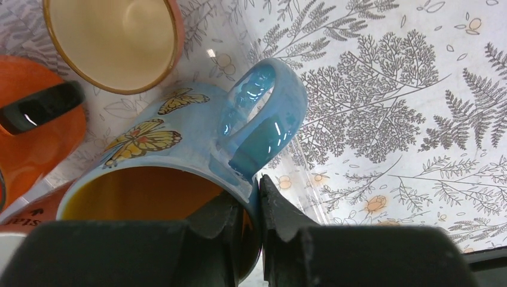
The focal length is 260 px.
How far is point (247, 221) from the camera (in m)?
0.11
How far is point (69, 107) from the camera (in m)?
0.14
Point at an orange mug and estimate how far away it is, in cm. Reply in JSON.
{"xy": [43, 122], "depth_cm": 13.5}
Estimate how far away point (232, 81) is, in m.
0.19
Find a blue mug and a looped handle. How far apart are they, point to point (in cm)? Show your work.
Blue mug: pixel (192, 152), depth ≈ 9.8 cm
Looped handle: pixel (252, 140), depth ≈ 10.1 cm
Offset across the image ≈ 2.3 cm
Depth offset = 10.1 - 9.8 = 0.3 cm
Total distance = √(offset across the image² + depth offset²) = √(2.3² + 0.3²) = 2.3 cm
